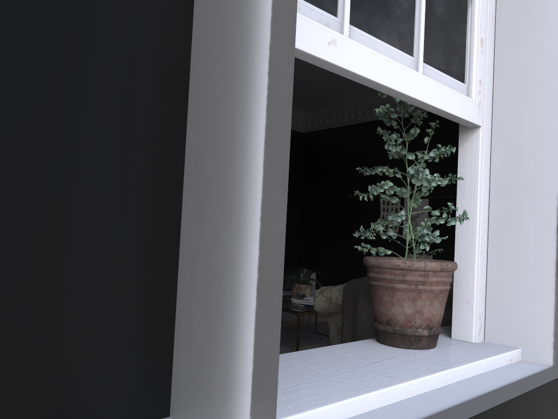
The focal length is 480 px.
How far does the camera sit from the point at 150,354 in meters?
1.03

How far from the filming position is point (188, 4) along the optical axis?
109 centimetres

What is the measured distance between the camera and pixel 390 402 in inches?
53.6

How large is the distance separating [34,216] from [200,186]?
32 centimetres

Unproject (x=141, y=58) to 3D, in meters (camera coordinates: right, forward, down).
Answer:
(-0.29, 1.01, -0.34)

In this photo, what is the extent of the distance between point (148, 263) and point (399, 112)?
795 cm

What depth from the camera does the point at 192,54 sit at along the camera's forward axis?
1.09 meters

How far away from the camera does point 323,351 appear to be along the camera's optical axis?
69.4 inches

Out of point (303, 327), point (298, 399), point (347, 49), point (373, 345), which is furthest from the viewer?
point (303, 327)

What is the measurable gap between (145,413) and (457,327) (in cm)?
151

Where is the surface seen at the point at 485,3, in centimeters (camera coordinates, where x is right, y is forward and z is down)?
(90, 209, -93)

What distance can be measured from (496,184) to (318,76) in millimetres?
6010

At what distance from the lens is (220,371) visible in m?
0.94

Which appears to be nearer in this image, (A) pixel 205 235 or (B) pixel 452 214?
(A) pixel 205 235

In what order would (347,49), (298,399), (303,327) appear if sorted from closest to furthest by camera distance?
(298,399) → (347,49) → (303,327)

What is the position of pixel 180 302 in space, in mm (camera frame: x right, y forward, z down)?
(-217, 1060, 183)

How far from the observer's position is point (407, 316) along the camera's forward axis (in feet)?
6.06

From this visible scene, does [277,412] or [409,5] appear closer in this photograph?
[277,412]

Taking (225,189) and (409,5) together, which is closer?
(225,189)

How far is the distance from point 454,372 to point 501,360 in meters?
0.36

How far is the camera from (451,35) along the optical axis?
1.94 m

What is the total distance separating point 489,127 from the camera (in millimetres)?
2126

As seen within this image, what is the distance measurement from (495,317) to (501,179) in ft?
1.95
